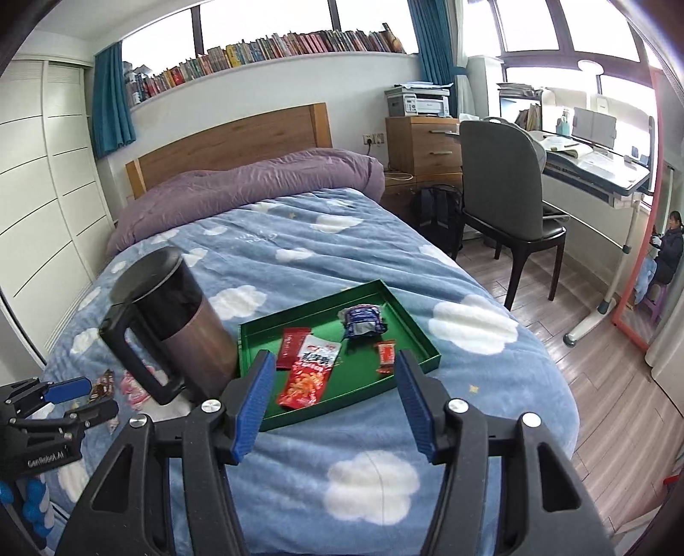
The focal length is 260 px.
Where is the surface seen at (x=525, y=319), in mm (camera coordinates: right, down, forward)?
(906, 157, 1005)

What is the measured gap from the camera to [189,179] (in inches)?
56.10

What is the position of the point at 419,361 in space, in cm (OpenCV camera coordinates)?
(13.4, 11.8, 38.9)

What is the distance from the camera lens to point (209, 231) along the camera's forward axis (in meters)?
1.005

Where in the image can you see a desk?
(599, 167)

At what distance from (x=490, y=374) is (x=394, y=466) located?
20.0 centimetres

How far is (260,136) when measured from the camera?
155.6 centimetres

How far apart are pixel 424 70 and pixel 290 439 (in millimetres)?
2324

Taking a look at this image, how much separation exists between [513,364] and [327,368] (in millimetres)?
307

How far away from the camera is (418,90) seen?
1.381m

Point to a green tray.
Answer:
[340,304]

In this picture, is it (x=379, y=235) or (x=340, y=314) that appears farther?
(x=379, y=235)

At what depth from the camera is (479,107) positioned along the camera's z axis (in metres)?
1.440

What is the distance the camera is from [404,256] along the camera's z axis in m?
0.630

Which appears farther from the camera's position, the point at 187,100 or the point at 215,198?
the point at 187,100

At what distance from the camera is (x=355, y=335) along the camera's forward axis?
43.8cm

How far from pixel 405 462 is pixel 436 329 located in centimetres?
23.7

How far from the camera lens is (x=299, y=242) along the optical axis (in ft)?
2.580

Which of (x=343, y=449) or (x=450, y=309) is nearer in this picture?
(x=343, y=449)
